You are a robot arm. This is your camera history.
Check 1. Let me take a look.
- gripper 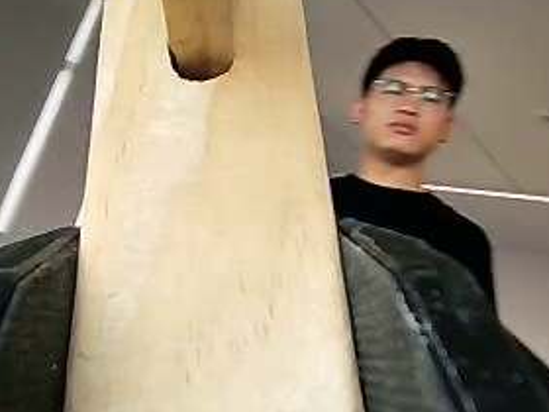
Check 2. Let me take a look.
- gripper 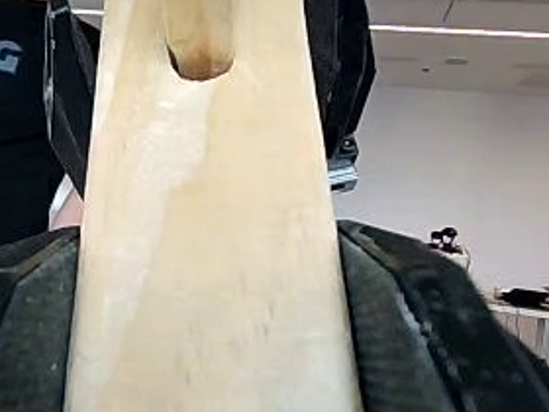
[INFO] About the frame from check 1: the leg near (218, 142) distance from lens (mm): 93
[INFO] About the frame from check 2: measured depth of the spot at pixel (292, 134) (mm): 93
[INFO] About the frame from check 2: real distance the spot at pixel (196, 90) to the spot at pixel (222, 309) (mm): 36
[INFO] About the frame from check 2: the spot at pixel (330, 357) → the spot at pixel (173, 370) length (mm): 20
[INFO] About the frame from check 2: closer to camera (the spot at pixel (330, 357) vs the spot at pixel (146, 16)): spot at pixel (330, 357)
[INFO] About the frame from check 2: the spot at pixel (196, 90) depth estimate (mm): 94
